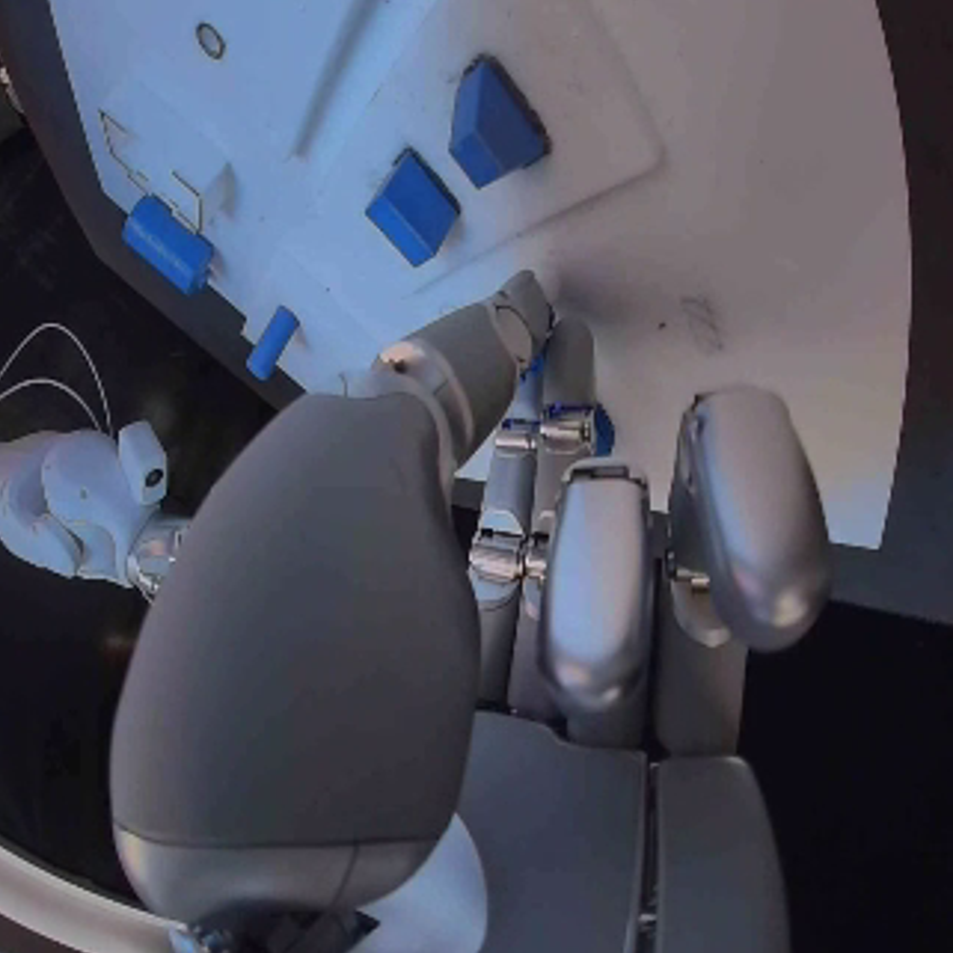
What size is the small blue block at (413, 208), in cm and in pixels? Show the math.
Actual size ~ 2.1 cm
Opposite edges: (386, 181), (445, 240)
Size in pixels = sqrt((445 - 386)**2 + (240 - 181)**2) = 83 px
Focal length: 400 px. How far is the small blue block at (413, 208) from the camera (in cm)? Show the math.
Depth = focal length * actual size / size in pixels = 400 * 2.1 / 83 = 10.1 cm
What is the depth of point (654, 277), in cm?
10.0
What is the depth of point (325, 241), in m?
0.169
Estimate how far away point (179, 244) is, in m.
0.208
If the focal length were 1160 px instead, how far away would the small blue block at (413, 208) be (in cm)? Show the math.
Depth = focal length * actual size / size in pixels = 1160 * 2.1 / 83 = 29.3 cm
